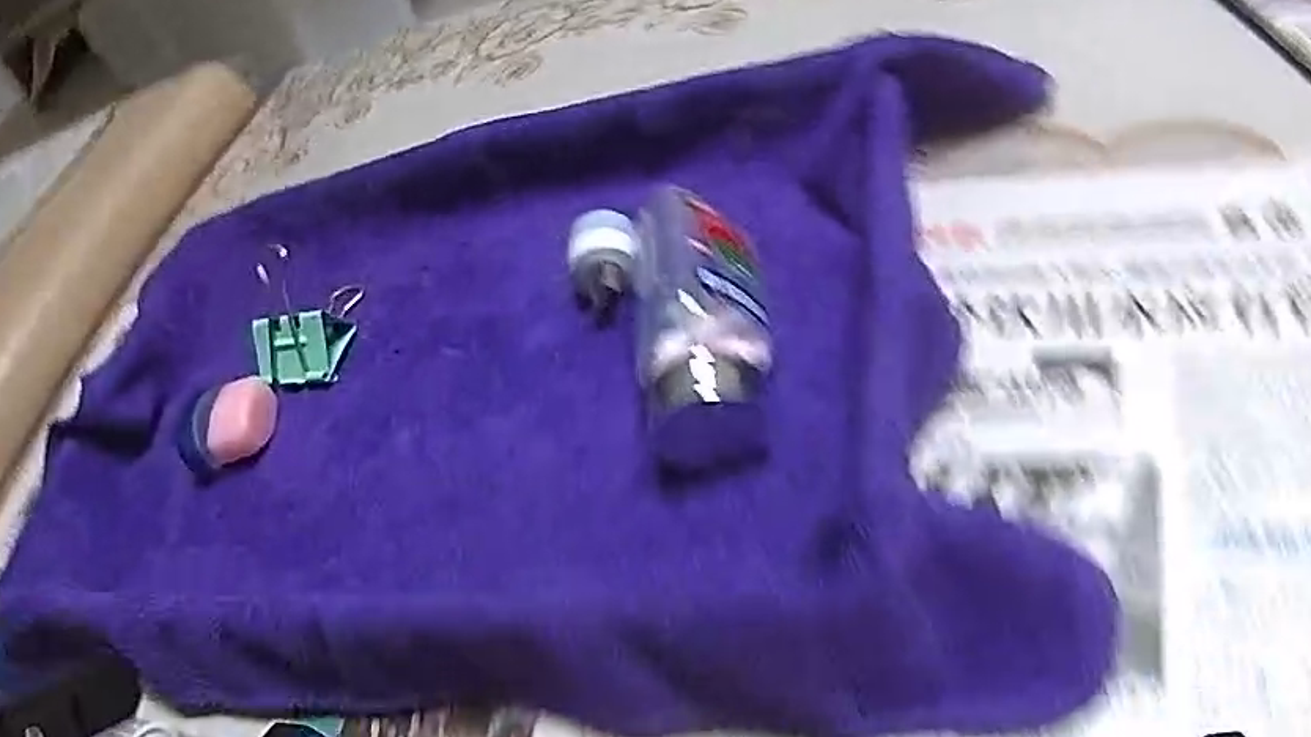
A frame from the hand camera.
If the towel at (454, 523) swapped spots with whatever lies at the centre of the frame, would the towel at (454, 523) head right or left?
right
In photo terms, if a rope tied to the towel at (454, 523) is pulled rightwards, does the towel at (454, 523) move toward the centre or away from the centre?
toward the centre
